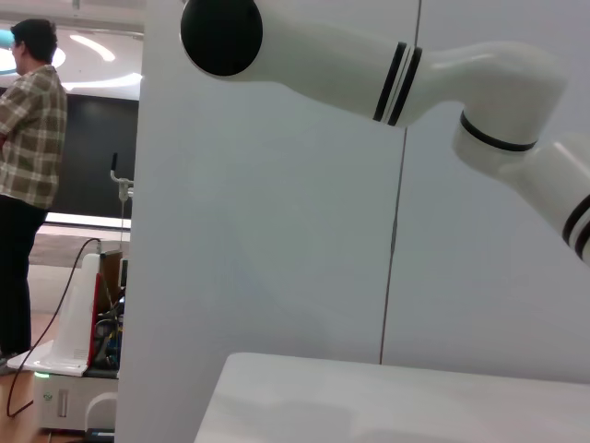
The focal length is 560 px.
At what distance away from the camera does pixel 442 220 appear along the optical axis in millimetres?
757

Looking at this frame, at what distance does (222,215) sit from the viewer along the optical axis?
0.769 m

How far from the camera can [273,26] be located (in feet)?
1.206

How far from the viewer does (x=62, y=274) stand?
13.166 ft

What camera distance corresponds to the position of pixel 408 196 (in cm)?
75.4

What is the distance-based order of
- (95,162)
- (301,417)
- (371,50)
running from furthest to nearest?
(95,162), (301,417), (371,50)

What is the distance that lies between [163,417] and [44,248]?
422.2 cm

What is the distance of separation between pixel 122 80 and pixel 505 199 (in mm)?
4046

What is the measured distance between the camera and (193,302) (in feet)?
2.559

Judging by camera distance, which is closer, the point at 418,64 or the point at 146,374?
the point at 418,64

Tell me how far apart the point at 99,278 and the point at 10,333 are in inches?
23.72

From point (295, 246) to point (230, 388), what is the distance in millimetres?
232

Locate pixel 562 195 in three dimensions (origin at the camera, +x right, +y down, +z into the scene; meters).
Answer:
(0.188, -0.020, 0.405)

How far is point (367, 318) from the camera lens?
77.2 cm

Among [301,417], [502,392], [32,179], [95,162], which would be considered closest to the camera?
[301,417]

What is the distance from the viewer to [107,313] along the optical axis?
2.030m

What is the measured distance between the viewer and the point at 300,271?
77.1cm

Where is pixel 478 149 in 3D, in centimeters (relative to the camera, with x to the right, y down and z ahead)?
(13.7, -5.7, 43.2)

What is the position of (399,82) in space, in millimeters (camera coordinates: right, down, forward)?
(68, -98, 389)

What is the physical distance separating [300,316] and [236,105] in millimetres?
300

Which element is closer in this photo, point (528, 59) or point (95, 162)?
point (528, 59)

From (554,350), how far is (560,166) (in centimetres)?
44.6

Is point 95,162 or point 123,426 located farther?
point 95,162
